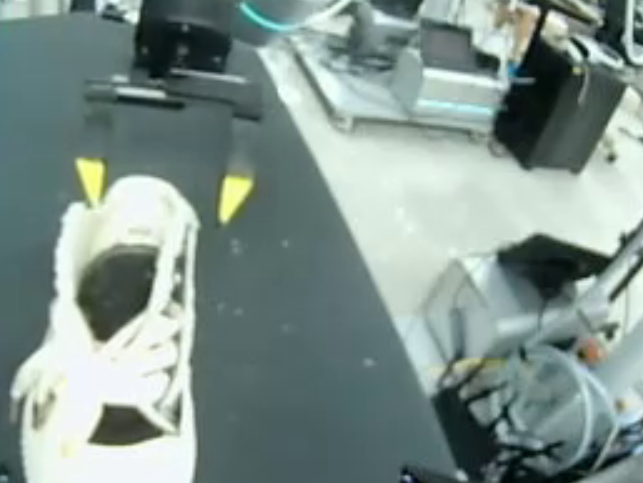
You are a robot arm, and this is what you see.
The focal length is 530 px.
<question>what is distance of the sneaker at pixel [116, 356] to the camera
(in inches) Just the number.</question>
<answer>9.4</answer>
<question>Give me the range from the camera to the surface at [146, 56]. (in inches) Just the number.</question>
<answer>14.3</answer>
<question>Which one is closer up, the surface at [624, 186] or the surface at [479, 51]?</question>
<answer>surface at [479, 51]</answer>
<question>how far away is the surface at [146, 56] from the surface at [81, 66]
(in inches) Just the number.</question>
<answer>12.2</answer>
<question>In this image, is the surface at [604, 158] over 51in away from the camera? (yes/no)</question>
<answer>yes</answer>
<question>Estimate depth: the surface at [81, 66]. (in inches) Just the number.</question>
<answer>23.7</answer>
<question>I'd like the distance from the camera to the surface at [36, 266]. (in inches) Just the number.</question>
<answer>14.2</answer>
<question>What depth would a depth sensor at the camera report for the surface at [566, 331] (inches)? Just the number.</question>
<answer>45.3</answer>
